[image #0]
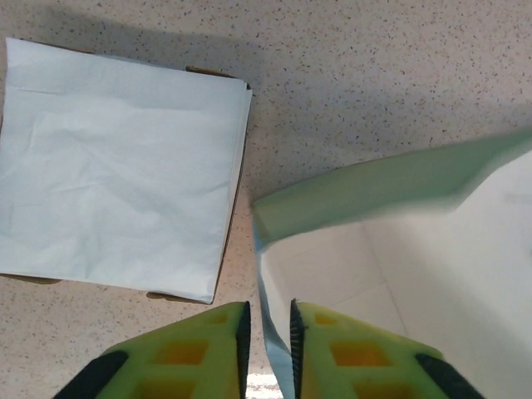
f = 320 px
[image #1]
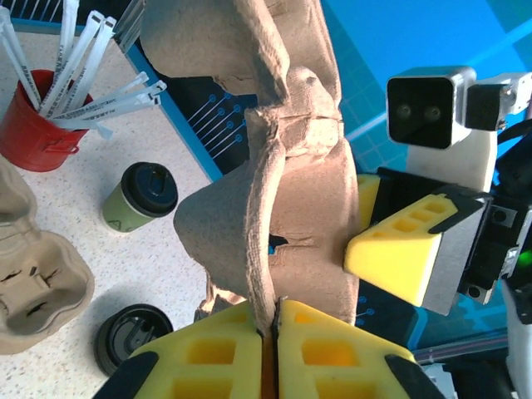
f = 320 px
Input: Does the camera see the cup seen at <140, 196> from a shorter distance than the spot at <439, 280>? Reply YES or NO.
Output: NO
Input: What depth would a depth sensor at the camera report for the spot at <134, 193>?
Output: approx. 44.7 centimetres
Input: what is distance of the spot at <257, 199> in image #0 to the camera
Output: approx. 35.4 centimetres
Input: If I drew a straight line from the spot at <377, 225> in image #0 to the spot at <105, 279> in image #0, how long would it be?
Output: approx. 27.2 centimetres
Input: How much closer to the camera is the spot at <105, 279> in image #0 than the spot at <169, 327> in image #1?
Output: 16.3 centimetres
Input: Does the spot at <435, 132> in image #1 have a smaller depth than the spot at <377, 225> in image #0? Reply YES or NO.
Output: YES
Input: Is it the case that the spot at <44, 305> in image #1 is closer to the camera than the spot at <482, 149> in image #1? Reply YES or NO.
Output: NO
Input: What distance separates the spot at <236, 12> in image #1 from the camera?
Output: approx. 7.2 centimetres
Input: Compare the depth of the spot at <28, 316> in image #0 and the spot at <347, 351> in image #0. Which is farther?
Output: the spot at <28, 316> in image #0
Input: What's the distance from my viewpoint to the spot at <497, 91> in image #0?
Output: approx. 37.2 centimetres
